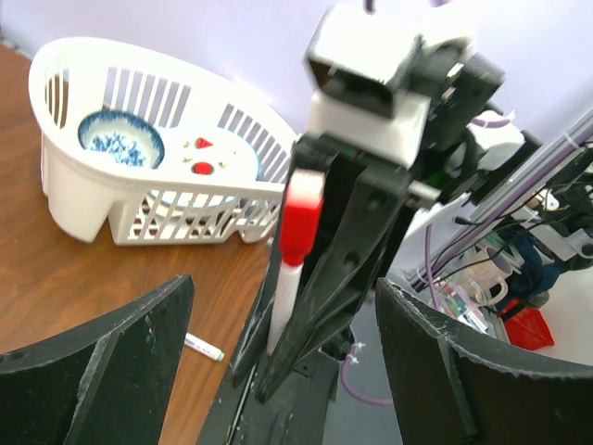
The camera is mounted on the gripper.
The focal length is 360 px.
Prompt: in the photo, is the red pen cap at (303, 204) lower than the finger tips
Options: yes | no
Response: no

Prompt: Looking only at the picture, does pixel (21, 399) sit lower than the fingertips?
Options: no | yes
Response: yes

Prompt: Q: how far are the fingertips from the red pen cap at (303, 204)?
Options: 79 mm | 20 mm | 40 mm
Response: 40 mm

